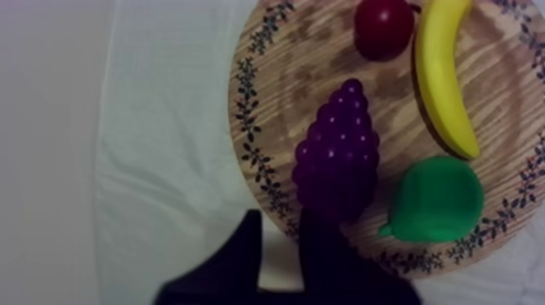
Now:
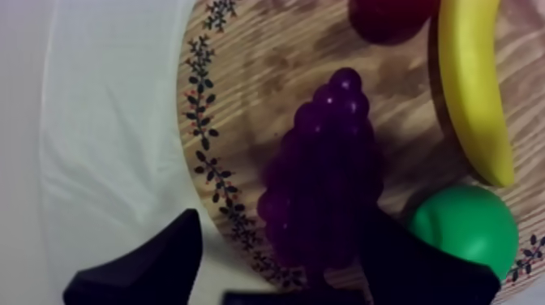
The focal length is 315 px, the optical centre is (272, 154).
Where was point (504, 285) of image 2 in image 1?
[485, 241]
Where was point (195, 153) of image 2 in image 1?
[243, 145]
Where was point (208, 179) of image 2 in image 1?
[252, 164]
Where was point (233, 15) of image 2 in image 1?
[271, 43]
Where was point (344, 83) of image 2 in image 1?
[350, 89]
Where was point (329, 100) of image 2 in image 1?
[340, 101]
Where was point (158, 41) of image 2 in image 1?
[211, 61]
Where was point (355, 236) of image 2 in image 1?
[361, 192]
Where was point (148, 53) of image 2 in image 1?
[203, 70]
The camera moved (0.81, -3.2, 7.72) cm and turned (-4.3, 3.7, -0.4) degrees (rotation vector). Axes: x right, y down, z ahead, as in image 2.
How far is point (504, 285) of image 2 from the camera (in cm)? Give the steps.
Match in image 1: (485, 241)
Lens distortion: too large to triangulate
Depth by eye ≈ 16.6 cm
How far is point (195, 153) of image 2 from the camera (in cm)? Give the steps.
Match in image 1: (243, 145)
Lens distortion: small
Corrected for the turn = (243, 145) rotated by (4.3, -3.7, 0.4) degrees = (222, 121)
Shift in y = 121 - 153 = -32 px
Pixels from centre = 121 - 154 = -33 px
Depth = (focal length * move down - pixels from centre * move ahead) / shift = (315 * (-3.2) - (-33) * 7.72) / (-32) = (-1008 - (-254.76)) / (-32) = -753.24 / (-32) = 23.5 cm
